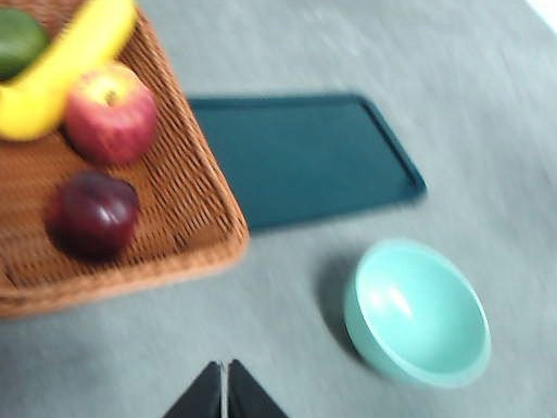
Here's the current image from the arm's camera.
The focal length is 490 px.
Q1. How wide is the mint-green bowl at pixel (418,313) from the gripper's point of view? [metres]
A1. 0.120 metres

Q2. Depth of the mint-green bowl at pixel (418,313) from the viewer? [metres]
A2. 0.453 metres

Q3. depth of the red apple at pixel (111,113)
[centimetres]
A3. 35.7 centimetres

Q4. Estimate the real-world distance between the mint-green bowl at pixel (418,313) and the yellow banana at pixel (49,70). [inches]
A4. 14.8 inches

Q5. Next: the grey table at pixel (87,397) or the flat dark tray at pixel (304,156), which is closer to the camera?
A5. the grey table

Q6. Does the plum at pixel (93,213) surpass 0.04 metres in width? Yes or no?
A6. yes

